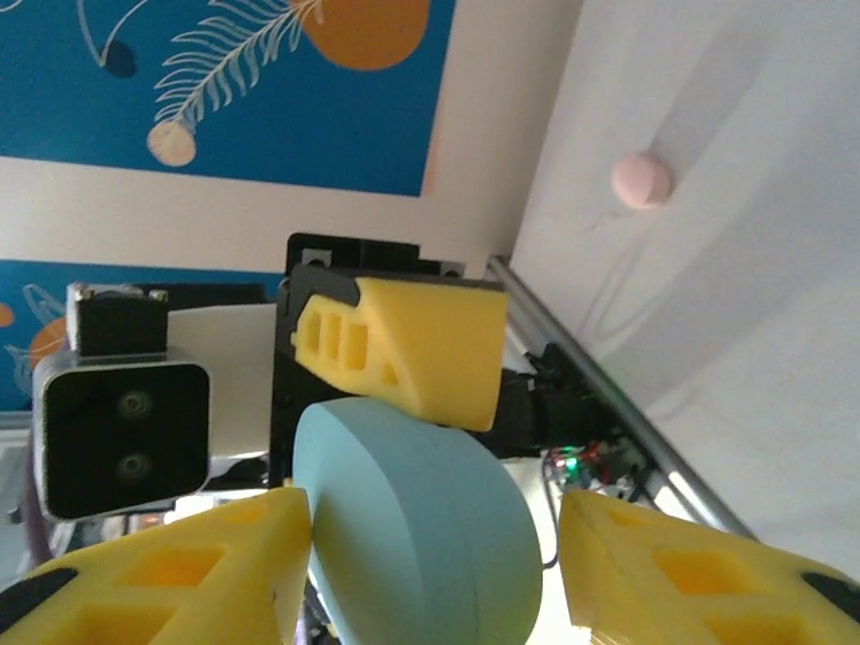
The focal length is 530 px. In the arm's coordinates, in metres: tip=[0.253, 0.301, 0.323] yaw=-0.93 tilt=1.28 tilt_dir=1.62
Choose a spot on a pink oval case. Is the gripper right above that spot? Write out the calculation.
Pink oval case: pixel (641, 179)
Spot straight below the gripper: (434, 511)
Gap right in the picture ≈ -0.263 m, ignoring height (the point only appears right of the landing spot because of the viewpoint)
Gap up in the picture ≈ 0.193 m
Picture right, in the arm's axes = (cos(yaw), sin(yaw)) = (cos(-0.93), sin(-0.93)) = (0.598, -0.802)
Picture up, in the arm's axes = (-sin(yaw), cos(yaw)) = (0.802, 0.598)
Move = gap right × picture right + gap up × picture up = -0.263 × (0.598, -0.802) + 0.193 × (0.802, 0.598) = (-0.002, 0.326) m
Target = tip + move = (0.253, 0.301) + (-0.002, 0.326) = (0.251, 0.627) m
Length of the move = √((-0.002)² + 0.326²) = 0.326 m
Lined up (within 0.02 m)? 0.326 ≥ 0.02, so no
